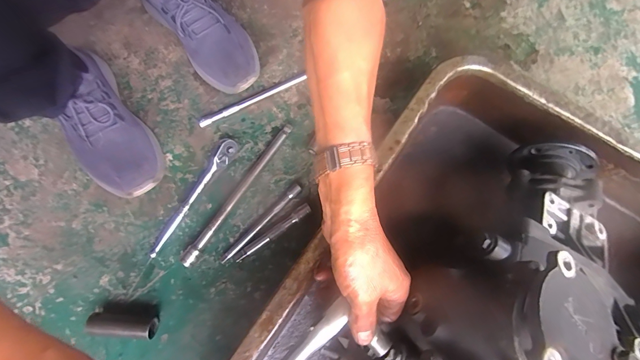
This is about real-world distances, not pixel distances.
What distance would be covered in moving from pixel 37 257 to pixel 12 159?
15.9 cm

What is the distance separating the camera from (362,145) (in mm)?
256

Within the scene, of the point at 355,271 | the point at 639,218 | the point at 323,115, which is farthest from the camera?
the point at 639,218

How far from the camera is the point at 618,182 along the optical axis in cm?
44.1

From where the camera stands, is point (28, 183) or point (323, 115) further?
point (28, 183)

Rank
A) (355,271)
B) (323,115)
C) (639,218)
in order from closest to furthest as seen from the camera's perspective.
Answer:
1. (355,271)
2. (323,115)
3. (639,218)

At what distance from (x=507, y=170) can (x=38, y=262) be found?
680 millimetres

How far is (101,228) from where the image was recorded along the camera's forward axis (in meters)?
0.461

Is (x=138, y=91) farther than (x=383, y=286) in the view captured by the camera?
Yes

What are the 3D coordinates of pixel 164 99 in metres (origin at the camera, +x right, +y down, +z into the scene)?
(-0.253, -0.130, 0.521)

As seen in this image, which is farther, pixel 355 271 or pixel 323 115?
pixel 323 115

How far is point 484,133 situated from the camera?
50.1 cm

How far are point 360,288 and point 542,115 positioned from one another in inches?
14.41

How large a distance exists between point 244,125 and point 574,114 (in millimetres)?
457

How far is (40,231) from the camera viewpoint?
0.459 metres

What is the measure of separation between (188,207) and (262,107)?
0.637 feet

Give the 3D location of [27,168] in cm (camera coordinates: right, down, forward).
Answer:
(-44.0, -1.7, 48.4)

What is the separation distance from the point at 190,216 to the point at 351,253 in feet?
1.016

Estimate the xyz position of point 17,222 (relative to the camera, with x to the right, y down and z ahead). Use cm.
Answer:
(-43.4, 6.1, 46.0)

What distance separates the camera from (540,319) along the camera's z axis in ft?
0.632

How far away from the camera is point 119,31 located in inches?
22.11

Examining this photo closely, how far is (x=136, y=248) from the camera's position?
0.455m

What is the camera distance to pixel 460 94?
0.498m
